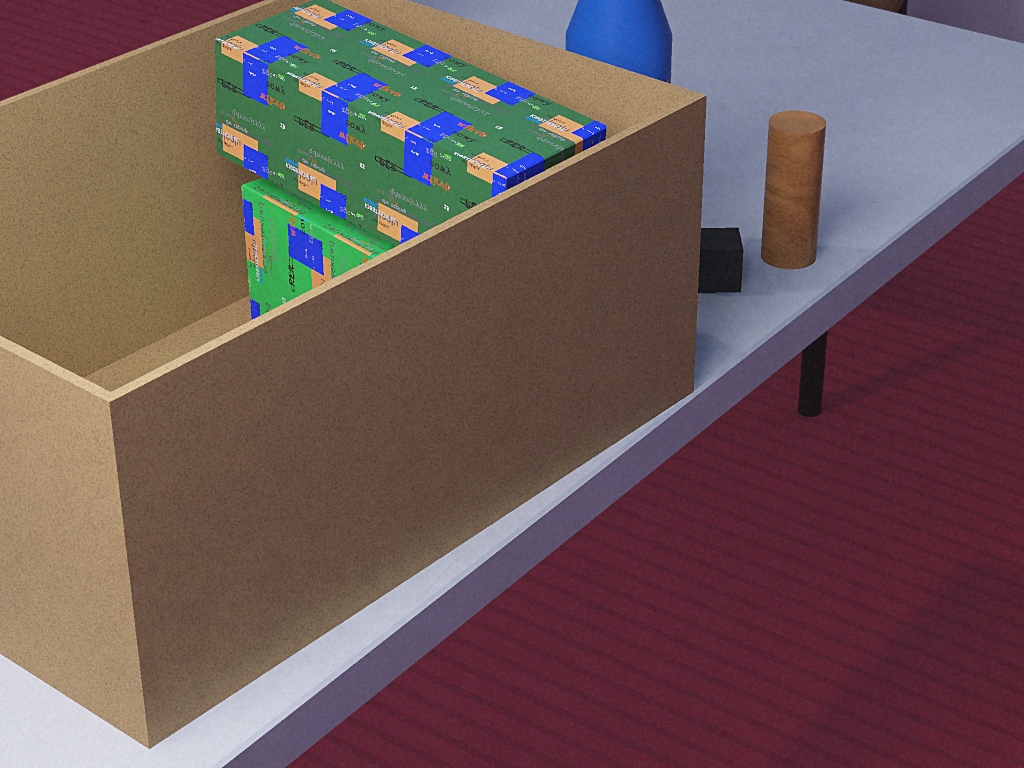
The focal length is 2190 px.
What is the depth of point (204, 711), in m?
0.936
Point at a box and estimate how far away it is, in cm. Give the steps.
Pixel: (380, 120)
Edges: (350, 222), (429, 46)
Size in the image = √((429 - 350)² + (222 - 46)²) = 193 px
Physical size ≈ 10.2 cm
Depth = focal length · physical size / size in the image = 2190 · 10.2 / 193 = 115.7 cm
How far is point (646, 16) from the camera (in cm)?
120.4
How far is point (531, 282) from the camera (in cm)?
101.5
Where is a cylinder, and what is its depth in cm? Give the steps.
Pixel: (793, 189)
Edges: (788, 268), (798, 111)
Size in the image = √((798 - 788)² + (268 - 111)²) = 157 px
Physical size ≈ 9.2 cm
Depth = focal length · physical size / size in the image = 2190 · 9.2 / 157 = 128.3 cm
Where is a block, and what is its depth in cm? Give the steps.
Pixel: (720, 261)
Edges: (720, 228), (720, 292)
Size in the image = 292 - 228 = 64 px
Physical size ≈ 3.7 cm
Depth = focal length · physical size / size in the image = 2190 · 3.7 / 64 = 126.6 cm
